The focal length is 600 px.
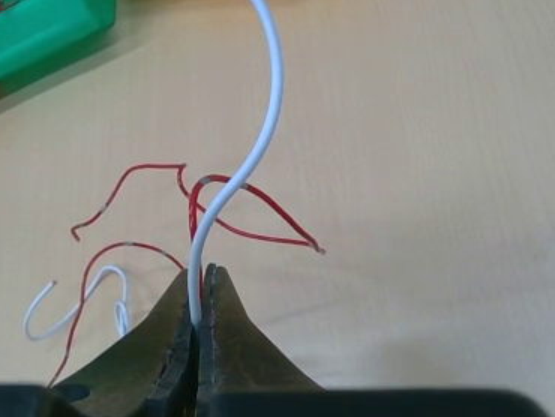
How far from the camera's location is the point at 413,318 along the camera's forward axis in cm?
20.1

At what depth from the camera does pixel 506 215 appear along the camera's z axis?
0.658 ft

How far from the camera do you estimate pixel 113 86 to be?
12.39 inches

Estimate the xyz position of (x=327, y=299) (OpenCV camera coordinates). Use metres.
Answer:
(0.018, 0.033, 0.217)

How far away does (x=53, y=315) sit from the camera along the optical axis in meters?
0.272

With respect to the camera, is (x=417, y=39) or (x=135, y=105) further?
(x=135, y=105)

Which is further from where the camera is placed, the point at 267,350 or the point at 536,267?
the point at 536,267

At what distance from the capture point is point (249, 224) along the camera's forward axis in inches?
9.55

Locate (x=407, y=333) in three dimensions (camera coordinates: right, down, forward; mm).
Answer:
(42, 41, 200)

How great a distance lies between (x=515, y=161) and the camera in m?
0.206

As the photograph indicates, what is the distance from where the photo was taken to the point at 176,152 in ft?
0.905

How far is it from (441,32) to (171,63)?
134 millimetres

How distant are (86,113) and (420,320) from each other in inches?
8.29

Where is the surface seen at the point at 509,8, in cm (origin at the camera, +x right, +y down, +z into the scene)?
(8.6, -7.5, 22.8)

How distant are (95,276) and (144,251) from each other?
0.029 metres

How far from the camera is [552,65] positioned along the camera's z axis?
8.37 inches

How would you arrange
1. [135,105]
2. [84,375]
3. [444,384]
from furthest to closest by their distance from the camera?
[135,105] > [444,384] > [84,375]

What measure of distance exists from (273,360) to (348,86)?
17.6 centimetres

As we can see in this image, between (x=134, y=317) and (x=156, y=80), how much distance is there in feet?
0.404

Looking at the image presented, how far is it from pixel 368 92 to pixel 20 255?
19.3 centimetres

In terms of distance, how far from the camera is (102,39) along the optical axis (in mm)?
334

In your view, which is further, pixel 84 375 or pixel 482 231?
pixel 482 231

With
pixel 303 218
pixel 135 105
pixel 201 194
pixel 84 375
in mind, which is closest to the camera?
pixel 84 375
